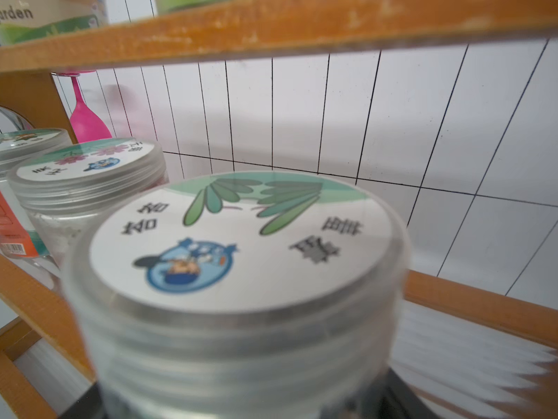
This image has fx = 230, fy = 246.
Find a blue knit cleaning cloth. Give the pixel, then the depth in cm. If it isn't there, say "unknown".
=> unknown
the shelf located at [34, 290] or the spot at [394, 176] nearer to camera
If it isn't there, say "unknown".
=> Looks like the shelf located at [34, 290].
